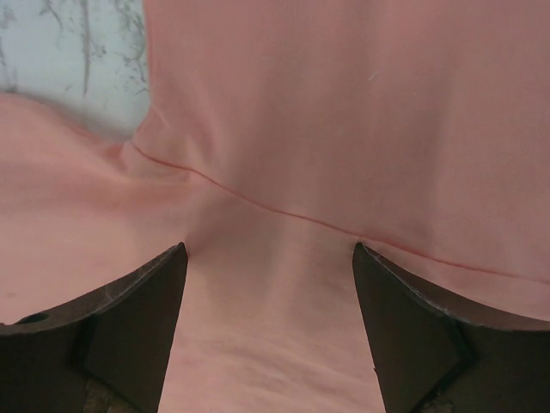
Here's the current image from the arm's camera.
**Question:** Please estimate how far pixel <430, 373> lies from pixel <314, 316>.
Options: 4 inches | 2 inches
**Answer:** 4 inches

**Question:** Can you tell how far pixel <430, 373> is from the camera? No need to be exact.
**Answer:** 3 inches

**Question:** Of pixel <314, 316> and pixel <322, 111>, which sits deeper in the scene?
Options: pixel <314, 316> | pixel <322, 111>
**Answer:** pixel <314, 316>

**Question:** i need the depth for pixel <357, 372>
Options: 3 inches | 7 inches
**Answer:** 7 inches

